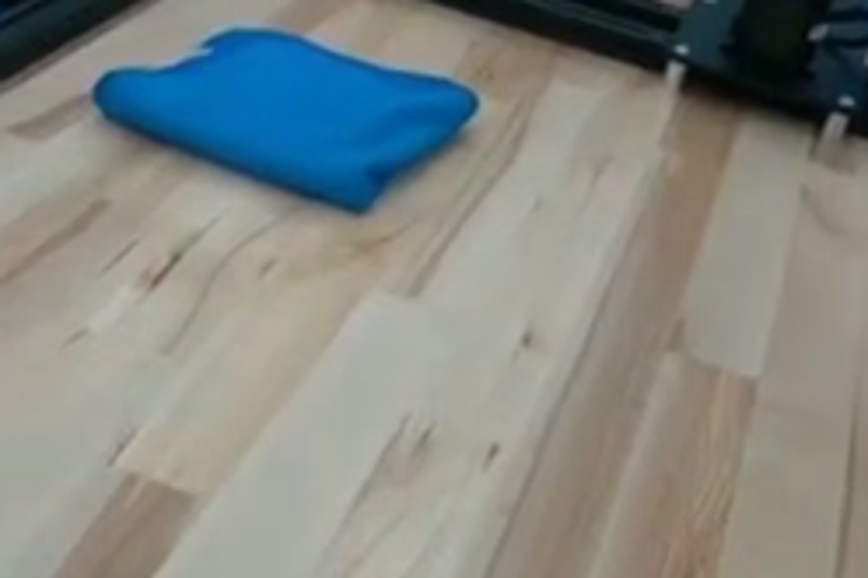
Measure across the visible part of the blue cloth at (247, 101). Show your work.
Real size ≈ 15.1 cm
Endpoints: (137, 70), (427, 153)
Size in pixels = √((427 - 137)² + (153 - 70)²) = 302 px
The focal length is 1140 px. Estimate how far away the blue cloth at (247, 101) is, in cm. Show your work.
Distance = focal length · real size / size in pixels = 1140 · 15.1 / 302 = 57.0 cm
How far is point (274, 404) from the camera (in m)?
0.44
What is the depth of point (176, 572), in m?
0.37
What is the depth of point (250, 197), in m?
0.54
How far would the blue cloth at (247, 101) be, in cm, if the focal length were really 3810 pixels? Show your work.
Distance = focal length · real size / size in pixels = 3810 · 15.1 / 302 = 190.5 cm
